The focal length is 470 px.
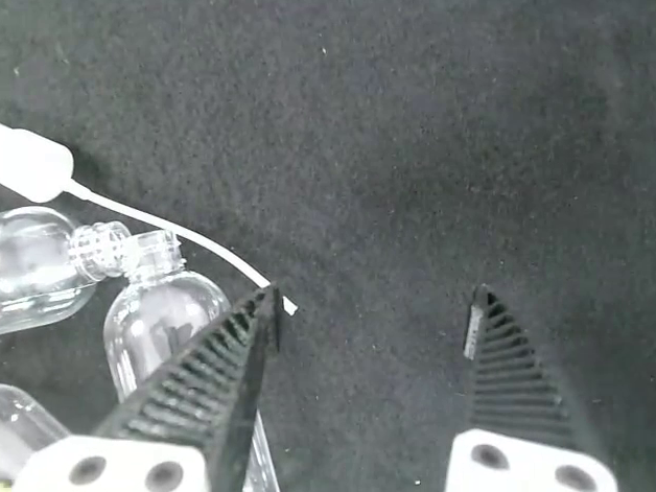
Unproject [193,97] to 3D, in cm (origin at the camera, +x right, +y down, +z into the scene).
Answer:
(-5.4, -6.0, 18.9)

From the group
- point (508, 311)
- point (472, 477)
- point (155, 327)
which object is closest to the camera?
point (472, 477)

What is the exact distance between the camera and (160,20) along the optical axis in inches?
7.51

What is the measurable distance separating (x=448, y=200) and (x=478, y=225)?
14 millimetres

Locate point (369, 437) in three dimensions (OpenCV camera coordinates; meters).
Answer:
(0.015, 0.071, 0.179)

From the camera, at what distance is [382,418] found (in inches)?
7.01

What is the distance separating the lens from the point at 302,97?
0.604ft

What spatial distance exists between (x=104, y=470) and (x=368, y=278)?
11.9 cm

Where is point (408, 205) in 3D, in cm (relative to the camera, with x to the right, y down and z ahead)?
(3.1, -1.5, 17.9)

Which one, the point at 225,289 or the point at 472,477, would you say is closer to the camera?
the point at 472,477

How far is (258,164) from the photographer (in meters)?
0.19

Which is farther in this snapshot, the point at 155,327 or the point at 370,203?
the point at 370,203

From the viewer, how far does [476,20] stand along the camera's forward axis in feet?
0.58

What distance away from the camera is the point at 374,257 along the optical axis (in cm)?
18.0

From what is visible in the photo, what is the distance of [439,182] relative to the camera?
17.8 cm

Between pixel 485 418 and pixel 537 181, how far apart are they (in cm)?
11.3

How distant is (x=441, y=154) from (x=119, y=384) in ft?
0.45

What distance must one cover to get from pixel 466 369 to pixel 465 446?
10.2cm

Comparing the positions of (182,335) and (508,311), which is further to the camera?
(182,335)

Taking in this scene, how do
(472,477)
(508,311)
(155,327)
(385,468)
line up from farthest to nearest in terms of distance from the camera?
(385,468)
(155,327)
(508,311)
(472,477)

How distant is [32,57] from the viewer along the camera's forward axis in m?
0.20

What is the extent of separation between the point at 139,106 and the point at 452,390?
165 millimetres

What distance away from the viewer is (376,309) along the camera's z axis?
179mm
